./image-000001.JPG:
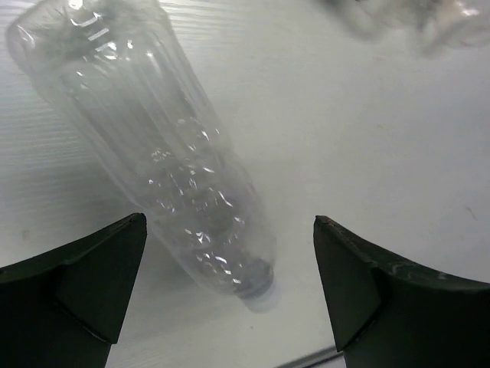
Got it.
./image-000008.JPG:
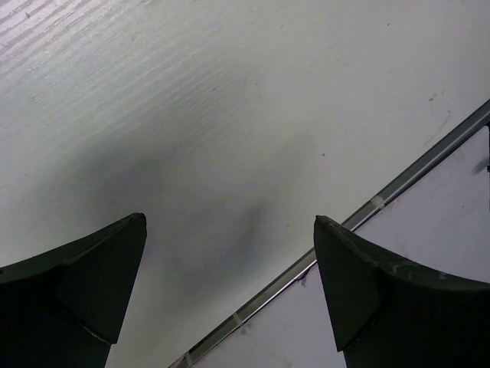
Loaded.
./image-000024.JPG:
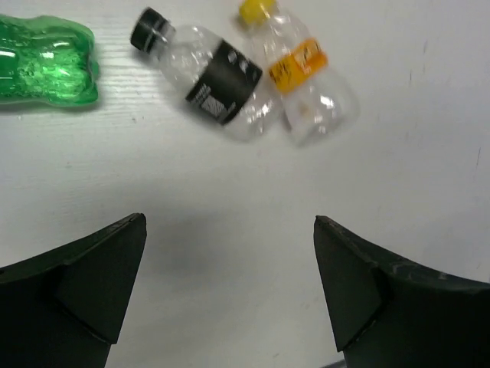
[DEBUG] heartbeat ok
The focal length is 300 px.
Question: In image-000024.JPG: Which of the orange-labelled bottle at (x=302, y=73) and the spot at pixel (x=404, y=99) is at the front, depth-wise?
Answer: the orange-labelled bottle at (x=302, y=73)

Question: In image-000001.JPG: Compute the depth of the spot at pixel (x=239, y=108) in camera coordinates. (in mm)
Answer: roughly 197 mm

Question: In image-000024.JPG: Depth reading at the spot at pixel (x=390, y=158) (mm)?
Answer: roughly 377 mm

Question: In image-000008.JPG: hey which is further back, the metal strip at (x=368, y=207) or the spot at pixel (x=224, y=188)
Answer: the metal strip at (x=368, y=207)

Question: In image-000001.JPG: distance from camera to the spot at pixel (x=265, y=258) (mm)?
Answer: roughly 253 mm

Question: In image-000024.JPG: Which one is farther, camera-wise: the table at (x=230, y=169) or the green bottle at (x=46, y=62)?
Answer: the table

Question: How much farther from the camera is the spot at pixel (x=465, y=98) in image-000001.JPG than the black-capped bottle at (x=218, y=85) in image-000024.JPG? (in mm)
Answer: 37 mm

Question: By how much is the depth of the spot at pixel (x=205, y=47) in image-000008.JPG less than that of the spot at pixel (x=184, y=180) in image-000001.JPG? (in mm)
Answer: 36 mm

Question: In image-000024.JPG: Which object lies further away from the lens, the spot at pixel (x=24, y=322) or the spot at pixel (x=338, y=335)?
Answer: the spot at pixel (x=338, y=335)

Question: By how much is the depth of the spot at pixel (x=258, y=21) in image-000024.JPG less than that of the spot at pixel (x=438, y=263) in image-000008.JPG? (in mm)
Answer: 68 mm

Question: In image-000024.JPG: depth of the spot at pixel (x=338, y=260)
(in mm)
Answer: roughly 111 mm

